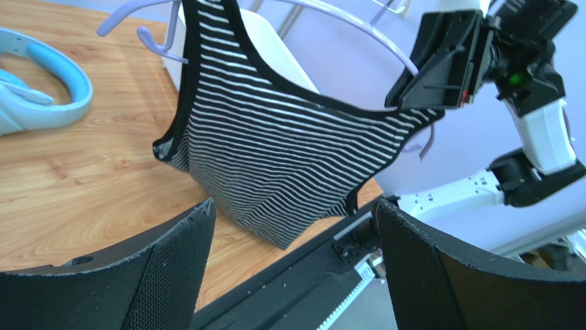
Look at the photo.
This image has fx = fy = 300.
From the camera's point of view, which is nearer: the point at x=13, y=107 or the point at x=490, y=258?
the point at x=490, y=258
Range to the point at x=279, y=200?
446 mm
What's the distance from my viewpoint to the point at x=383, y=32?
905 mm
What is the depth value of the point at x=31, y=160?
432 mm
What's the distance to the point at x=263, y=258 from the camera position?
564 mm
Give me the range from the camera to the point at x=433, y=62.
303 mm
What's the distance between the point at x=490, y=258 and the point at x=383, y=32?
959 mm
